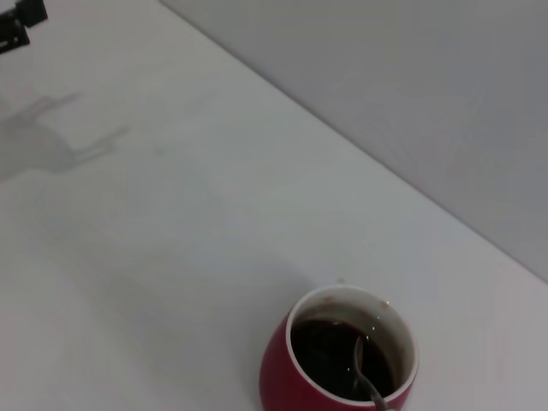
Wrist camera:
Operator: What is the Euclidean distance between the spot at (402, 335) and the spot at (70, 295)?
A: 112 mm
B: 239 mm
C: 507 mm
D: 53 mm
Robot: B
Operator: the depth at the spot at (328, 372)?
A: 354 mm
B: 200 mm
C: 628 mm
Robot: A
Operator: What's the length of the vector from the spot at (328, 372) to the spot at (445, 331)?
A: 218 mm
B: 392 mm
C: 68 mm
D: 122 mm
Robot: D
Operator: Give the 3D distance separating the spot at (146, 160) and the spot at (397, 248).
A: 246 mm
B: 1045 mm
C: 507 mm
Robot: A
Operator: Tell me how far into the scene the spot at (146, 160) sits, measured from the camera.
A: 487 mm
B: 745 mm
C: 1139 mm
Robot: A
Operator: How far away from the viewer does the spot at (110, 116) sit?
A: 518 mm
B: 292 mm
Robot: A
